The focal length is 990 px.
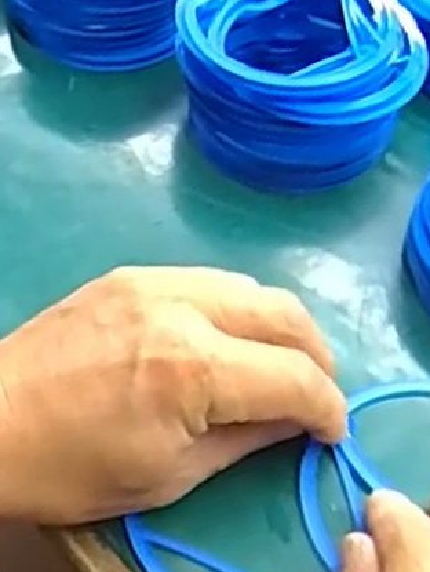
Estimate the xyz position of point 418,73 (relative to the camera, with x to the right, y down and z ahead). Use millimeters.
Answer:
(87, -92, 429)

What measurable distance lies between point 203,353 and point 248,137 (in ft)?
0.50

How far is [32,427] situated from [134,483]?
0.119 ft

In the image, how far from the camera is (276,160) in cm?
43.8

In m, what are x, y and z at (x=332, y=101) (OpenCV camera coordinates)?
(0.050, -0.079, 0.425)

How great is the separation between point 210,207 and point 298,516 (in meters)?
0.14

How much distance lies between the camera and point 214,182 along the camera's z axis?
1.474 feet

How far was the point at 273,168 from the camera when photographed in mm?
439

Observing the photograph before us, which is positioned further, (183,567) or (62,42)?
(62,42)

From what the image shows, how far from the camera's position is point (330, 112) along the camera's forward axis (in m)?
0.43

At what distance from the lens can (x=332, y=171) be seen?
1.450 feet

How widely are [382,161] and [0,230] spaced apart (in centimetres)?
17.6

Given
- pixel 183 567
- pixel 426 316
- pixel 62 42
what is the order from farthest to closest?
1. pixel 62 42
2. pixel 426 316
3. pixel 183 567

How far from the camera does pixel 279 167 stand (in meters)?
0.44

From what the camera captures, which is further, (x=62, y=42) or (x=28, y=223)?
(x=62, y=42)

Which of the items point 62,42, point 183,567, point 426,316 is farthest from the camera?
point 62,42

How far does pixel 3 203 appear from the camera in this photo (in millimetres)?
433

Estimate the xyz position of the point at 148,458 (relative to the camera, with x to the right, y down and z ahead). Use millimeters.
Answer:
(-21, 52, 309)

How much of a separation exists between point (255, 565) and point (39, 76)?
263mm

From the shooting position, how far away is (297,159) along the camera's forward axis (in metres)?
0.43

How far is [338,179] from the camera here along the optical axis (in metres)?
0.45

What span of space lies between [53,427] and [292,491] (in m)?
0.10
